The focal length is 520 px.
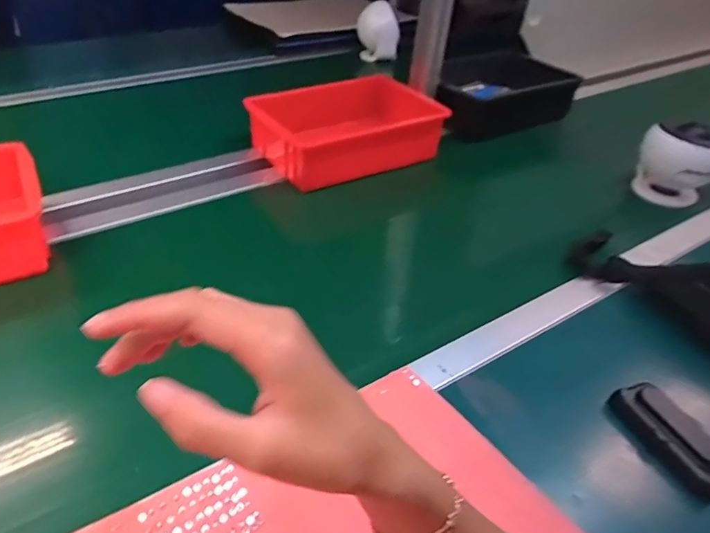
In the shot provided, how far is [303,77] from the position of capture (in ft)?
4.507

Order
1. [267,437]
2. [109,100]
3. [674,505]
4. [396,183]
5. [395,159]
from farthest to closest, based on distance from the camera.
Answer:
[109,100] → [396,183] → [395,159] → [674,505] → [267,437]

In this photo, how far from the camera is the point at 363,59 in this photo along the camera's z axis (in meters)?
1.345

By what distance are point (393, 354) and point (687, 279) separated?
0.888m

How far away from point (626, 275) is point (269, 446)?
0.558 m

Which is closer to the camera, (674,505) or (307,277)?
(674,505)

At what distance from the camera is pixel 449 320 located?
4.377 feet

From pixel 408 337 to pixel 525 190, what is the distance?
50.3 cm

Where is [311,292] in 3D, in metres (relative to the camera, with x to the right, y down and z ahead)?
(-0.109, 0.064, 1.280)

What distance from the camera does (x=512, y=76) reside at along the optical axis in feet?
3.176

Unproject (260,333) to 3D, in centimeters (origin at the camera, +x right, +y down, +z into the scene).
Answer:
(-3.8, 2.7, 20.5)

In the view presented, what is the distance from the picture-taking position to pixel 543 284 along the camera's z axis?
1.218m

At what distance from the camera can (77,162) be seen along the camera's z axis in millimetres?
1662

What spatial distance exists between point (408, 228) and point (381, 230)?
58 mm

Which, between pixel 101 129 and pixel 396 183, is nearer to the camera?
pixel 396 183

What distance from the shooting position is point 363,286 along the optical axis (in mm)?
1272

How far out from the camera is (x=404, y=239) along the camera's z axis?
115.2 centimetres

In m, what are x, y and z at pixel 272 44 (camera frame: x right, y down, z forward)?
(-0.215, -0.573, 1.334)

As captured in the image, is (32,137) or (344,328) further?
(32,137)

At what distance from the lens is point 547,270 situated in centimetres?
119.4

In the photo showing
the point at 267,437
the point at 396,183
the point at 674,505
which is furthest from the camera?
the point at 396,183

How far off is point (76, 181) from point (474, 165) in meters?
1.368
